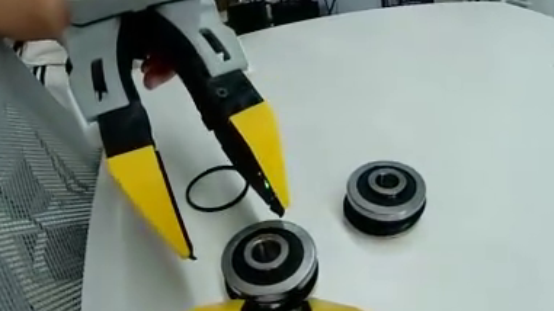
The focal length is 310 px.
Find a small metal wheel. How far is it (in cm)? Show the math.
Position in the image: (271, 257)
Endpoints: (224, 280), (316, 257)
Size in pixels = sqrt((316 - 224)^2 + (280 - 257)^2) = 95 px
Real size ≈ 4.0 cm
Distance from the camera = focal length * real size / size in pixels = 310 * 4.0 / 95 = 13.1 cm
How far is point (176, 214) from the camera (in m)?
0.114
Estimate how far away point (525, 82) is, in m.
0.253
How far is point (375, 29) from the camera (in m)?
0.482
